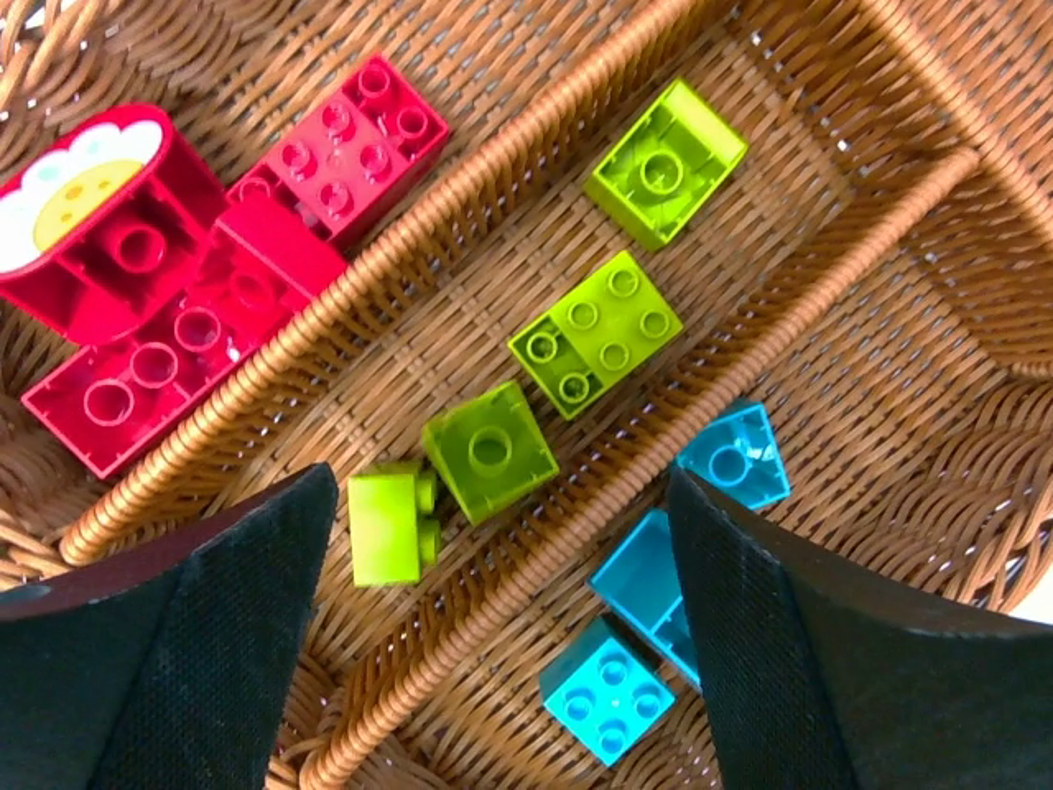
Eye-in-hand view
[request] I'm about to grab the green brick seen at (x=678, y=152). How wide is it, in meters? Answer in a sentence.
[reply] The green brick seen at (x=678, y=152) has a width of 0.044 m.
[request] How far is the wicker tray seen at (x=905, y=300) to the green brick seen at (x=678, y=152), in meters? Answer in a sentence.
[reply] The 3D distance between the wicker tray seen at (x=905, y=300) and the green brick seen at (x=678, y=152) comes to 0.104 m.
